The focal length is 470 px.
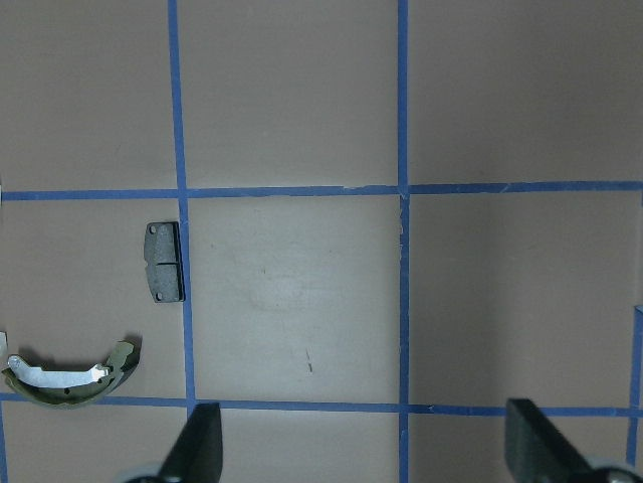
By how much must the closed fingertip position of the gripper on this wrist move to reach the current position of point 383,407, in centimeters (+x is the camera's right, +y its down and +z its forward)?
(5.3, 12.2, 35.2)

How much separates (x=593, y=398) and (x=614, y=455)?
0.07m

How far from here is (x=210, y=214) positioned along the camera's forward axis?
1.667ft

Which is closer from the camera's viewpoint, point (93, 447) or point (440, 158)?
point (440, 158)

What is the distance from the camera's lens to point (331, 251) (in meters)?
0.50

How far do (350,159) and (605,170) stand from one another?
0.843 feet

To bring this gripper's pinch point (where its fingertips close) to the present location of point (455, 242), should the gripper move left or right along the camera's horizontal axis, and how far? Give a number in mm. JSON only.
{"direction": "right", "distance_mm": 125}

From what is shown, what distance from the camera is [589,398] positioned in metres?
0.49

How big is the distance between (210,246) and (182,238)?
0.106 ft

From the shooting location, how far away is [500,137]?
47.4 centimetres

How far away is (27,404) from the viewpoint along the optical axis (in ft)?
1.81

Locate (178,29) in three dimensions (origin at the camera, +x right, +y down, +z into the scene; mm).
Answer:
(-154, -225, 490)

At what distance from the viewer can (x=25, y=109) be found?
1.686 feet

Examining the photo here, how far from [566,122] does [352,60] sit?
224 millimetres

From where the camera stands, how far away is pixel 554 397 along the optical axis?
496mm

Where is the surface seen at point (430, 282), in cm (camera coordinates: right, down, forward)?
(11.3, 4.1, 49.5)

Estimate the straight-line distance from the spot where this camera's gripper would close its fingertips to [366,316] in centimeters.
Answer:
34.7

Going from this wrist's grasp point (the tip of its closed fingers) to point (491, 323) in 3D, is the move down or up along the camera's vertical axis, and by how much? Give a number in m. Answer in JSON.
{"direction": "down", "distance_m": 0.027}

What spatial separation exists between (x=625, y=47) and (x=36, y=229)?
2.132 feet

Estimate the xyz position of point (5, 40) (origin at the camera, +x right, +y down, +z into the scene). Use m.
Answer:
(-0.350, -0.222, 0.508)

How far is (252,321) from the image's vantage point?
51.7 cm

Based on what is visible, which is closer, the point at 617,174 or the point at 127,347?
the point at 617,174

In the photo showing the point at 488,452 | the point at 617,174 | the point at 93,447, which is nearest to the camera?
the point at 617,174

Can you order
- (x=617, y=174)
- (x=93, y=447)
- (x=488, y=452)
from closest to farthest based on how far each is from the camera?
(x=617, y=174) → (x=488, y=452) → (x=93, y=447)

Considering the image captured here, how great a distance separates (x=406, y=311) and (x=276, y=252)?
0.504 feet

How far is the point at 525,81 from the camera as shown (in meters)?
0.47

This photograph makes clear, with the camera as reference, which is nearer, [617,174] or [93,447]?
[617,174]
